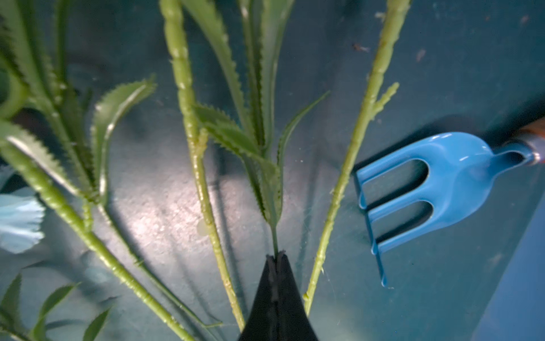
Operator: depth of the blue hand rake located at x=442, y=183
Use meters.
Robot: 0.125 m.
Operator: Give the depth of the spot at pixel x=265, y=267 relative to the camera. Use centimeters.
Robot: 9.1 cm.
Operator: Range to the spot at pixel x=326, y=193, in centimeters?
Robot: 11.9 cm.
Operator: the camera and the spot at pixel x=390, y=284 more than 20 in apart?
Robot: No.
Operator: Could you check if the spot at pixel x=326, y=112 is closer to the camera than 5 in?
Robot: Yes.
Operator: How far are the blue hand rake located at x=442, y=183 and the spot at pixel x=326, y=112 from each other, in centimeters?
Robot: 9.5 cm.
